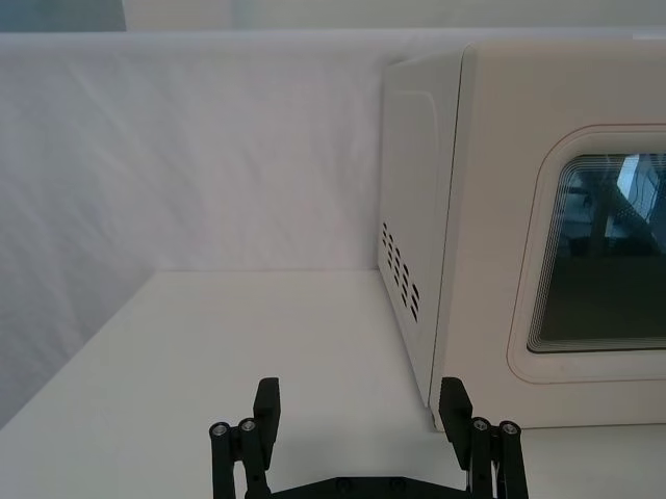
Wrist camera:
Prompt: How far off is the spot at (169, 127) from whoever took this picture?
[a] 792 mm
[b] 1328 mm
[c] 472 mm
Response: c

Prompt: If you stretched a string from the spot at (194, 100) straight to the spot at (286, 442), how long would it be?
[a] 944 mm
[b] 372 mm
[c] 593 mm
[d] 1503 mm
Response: b

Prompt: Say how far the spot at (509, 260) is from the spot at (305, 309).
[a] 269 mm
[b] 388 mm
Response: a

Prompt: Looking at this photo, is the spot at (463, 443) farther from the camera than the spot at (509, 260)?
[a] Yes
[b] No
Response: b

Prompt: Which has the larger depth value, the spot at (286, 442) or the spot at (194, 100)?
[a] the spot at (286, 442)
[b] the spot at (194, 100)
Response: b

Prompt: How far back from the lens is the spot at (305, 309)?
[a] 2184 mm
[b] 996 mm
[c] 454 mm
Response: c

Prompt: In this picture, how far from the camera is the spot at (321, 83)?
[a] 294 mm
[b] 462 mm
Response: b

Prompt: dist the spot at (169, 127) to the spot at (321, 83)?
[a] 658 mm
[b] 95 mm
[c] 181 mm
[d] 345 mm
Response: c

